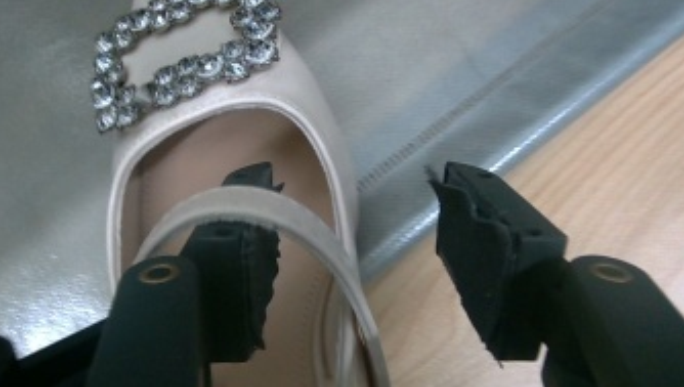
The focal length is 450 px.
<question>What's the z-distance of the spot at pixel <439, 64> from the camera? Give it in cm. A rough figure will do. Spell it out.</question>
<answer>Seventeen centimetres</answer>
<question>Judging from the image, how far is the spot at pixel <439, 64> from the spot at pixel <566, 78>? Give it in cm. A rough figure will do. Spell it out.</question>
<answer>Five centimetres</answer>
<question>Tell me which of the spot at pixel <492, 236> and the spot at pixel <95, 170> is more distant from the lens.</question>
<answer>The spot at pixel <95, 170></answer>
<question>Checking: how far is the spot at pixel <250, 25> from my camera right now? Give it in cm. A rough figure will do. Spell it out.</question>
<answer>Thirteen centimetres</answer>
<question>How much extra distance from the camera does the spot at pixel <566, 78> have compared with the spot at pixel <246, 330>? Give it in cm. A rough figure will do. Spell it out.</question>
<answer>Eight centimetres</answer>
